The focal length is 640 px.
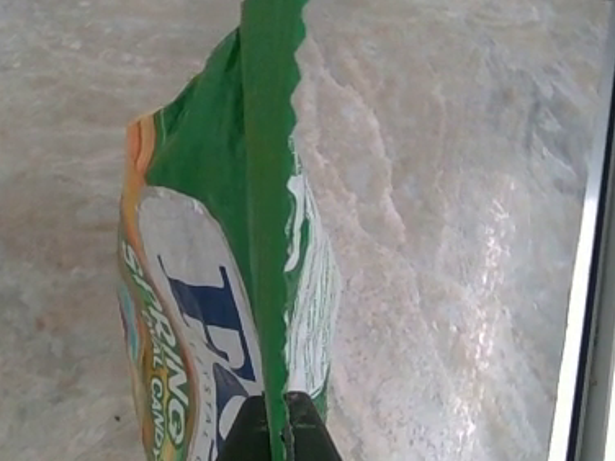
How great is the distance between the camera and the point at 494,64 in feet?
1.099

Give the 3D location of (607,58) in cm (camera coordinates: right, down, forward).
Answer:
(16.0, -9.2, 34.7)

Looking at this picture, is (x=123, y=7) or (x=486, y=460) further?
(x=123, y=7)

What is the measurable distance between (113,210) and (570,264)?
216mm

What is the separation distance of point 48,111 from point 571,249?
0.845ft

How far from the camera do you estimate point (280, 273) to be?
0.278ft

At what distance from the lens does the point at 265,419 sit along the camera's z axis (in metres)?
0.084

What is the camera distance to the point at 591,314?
31.1 centimetres

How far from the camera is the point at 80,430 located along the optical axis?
0.260 metres

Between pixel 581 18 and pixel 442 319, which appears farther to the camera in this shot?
pixel 581 18

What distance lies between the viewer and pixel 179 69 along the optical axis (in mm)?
307

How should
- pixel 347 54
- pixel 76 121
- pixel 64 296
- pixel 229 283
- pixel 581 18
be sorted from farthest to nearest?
1. pixel 581 18
2. pixel 347 54
3. pixel 76 121
4. pixel 64 296
5. pixel 229 283

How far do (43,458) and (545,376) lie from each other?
0.220 meters

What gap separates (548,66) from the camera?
34.0 centimetres

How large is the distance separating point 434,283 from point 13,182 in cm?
19.7

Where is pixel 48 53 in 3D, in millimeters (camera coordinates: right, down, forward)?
(-125, -86, 299)

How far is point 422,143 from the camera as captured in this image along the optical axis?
12.48 inches

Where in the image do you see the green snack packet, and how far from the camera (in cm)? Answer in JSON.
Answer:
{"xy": [208, 306], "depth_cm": 11.7}
